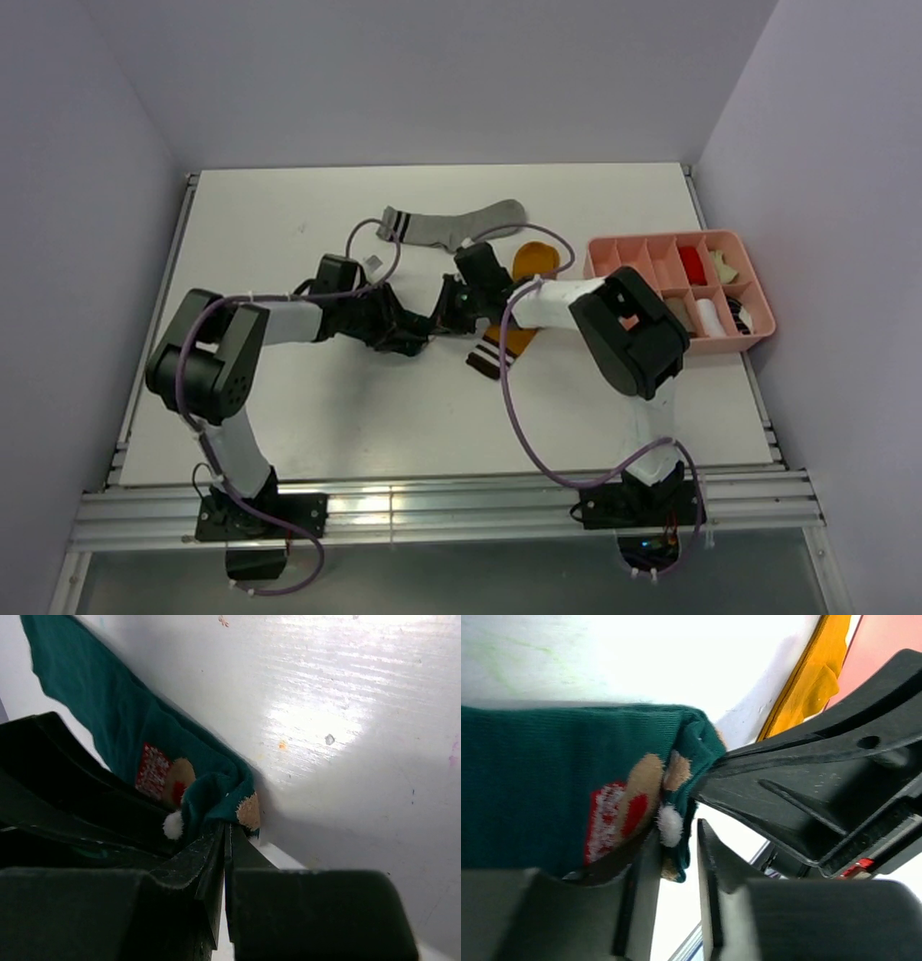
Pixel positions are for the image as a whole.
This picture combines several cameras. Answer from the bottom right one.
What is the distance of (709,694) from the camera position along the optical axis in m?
0.14

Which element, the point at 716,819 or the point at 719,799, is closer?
the point at 719,799

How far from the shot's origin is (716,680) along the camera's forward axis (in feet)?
0.46

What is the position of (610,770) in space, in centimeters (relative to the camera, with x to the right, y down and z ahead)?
(-2.8, -0.7, 10.0)

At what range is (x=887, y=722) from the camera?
4.41 inches

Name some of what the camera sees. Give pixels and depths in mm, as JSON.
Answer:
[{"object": "dark teal sock", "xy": [541, 795], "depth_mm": 84}, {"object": "mustard sock", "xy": [818, 680], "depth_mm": 254}]

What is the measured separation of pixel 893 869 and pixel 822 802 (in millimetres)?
45

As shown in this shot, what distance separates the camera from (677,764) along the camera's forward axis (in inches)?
4.88

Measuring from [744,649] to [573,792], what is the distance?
115 millimetres

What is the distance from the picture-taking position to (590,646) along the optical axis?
80mm

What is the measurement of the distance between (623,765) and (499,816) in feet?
0.14

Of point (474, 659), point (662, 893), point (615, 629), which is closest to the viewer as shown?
point (474, 659)

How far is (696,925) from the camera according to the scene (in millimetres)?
357

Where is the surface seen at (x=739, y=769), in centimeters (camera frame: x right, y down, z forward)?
(2.2, -0.9, 12.6)

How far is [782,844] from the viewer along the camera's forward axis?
5.66 inches

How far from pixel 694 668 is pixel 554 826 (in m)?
0.09

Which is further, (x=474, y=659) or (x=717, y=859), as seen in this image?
(x=717, y=859)

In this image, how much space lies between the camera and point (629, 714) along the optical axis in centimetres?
9.7
